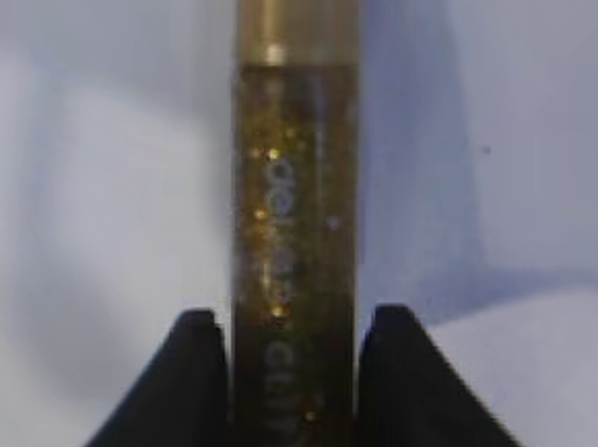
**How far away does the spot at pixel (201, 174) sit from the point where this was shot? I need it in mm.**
The depth is 130 mm.

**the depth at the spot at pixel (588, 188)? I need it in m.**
0.123 m.

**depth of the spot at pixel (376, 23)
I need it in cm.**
The spot at pixel (376, 23) sits about 11.7 cm away.

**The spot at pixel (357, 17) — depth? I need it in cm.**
Roughly 11.1 cm from the viewpoint.

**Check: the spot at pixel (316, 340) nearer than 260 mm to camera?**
Yes

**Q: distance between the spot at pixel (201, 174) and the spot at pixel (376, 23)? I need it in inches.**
Somewhere around 1.2 in.

